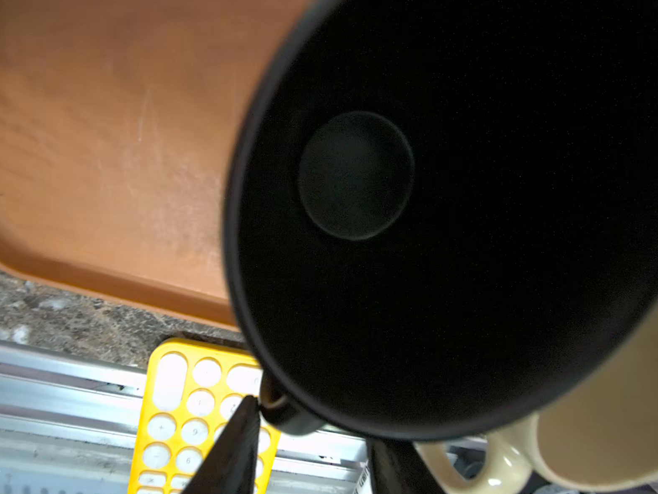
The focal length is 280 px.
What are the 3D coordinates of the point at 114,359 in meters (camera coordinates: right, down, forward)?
(-0.130, 0.064, 0.163)

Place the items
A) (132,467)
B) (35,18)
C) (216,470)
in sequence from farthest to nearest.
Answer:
(132,467) → (35,18) → (216,470)

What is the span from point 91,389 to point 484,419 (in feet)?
0.709

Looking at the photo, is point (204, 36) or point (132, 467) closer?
point (204, 36)

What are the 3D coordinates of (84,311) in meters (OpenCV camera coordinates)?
(-0.139, 0.034, 0.152)

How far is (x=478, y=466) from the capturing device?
238mm

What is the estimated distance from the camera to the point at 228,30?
11.9 cm

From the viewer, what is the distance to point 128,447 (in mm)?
184

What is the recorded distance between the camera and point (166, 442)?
0.549 ft

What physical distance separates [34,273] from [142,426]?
0.329ft

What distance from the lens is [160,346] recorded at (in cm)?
15.6

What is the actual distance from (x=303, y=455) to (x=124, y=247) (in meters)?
0.179

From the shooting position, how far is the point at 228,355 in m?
0.164

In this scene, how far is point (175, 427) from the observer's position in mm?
166

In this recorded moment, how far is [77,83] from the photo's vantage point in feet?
0.383

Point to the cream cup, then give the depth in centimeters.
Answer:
[631, 389], 12.2 centimeters

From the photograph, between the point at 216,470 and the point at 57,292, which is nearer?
the point at 216,470

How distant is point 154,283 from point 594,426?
0.210 metres
